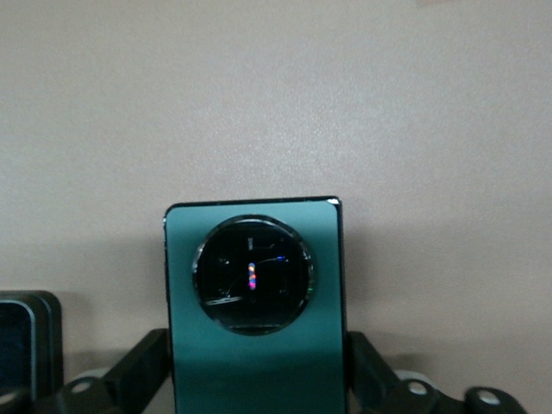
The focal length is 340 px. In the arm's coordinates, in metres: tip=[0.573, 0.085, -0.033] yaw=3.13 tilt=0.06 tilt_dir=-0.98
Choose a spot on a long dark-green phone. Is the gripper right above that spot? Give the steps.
Long dark-green phone: pixel (256, 363)
Where the gripper would land: (257, 337)
Gap right in the picture ≈ 0.003 m
Gap up in the picture ≈ 0.006 m, ignoring height (the point only appears below the landing spot because of the viewpoint)
Picture right, in the arm's axes = (cos(yaw), sin(yaw)) = (cos(3.13), sin(3.13)) = (-1.000, 0.012)
Picture up, in the arm's axes = (-sin(yaw), cos(yaw)) = (-0.012, -1.000)
Move = gap right × picture right + gap up × picture up = 0.003 × (-1.000, 0.012) + 0.006 × (-0.012, -1.000) = (-0.003, -0.006) m
New position = tip + move = (0.573, 0.085) + (-0.003, -0.006) = (0.570, 0.079) m
Length of the move = √((-0.003)² + (-0.006)²) = 0.007 m
Lined up (within 0.02 m)? 0.007 < 0.02, so yes
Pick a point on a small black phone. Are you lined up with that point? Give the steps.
Small black phone: pixel (26, 341)
Where the gripper would land: (257, 337)
Gap right in the picture ≈ -0.087 m
Gap up in the picture ≈ 0.014 m
Picture right, in the arm's axes = (cos(yaw), sin(yaw)) = (cos(3.13), sin(3.13)) = (-1.000, 0.012)
Picture up, in the arm's axes = (-sin(yaw), cos(yaw)) = (-0.012, -1.000)
Move = gap right × picture right + gap up × picture up = -0.087 × (-1.000, 0.012) + 0.014 × (-0.012, -1.000) = (0.087, -0.015) m
New position = tip + move = (0.573, 0.085) + (0.087, -0.015) = (0.660, 0.070) m
Length of the move = √(0.087² + (-0.015)²) = 0.088 m
Lined up (within 0.02 m)? 0.088 ≥ 0.02, so no
